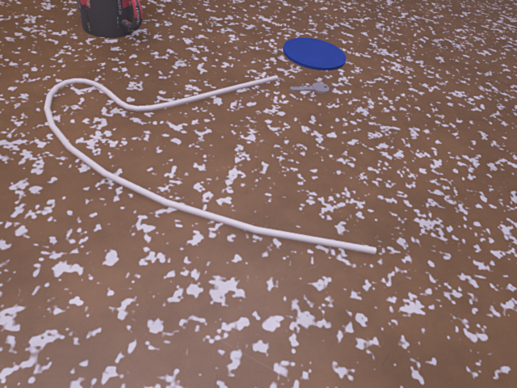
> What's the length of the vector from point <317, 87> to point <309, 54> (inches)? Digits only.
3.5
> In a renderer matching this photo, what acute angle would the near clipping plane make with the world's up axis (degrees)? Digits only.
44
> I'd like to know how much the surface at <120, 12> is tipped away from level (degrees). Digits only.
88
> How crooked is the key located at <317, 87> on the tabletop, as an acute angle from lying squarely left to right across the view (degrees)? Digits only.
24
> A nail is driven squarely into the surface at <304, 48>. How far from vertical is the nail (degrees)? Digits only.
0
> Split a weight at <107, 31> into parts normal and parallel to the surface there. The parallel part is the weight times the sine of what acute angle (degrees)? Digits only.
87
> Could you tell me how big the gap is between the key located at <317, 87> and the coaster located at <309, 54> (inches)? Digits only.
1.5
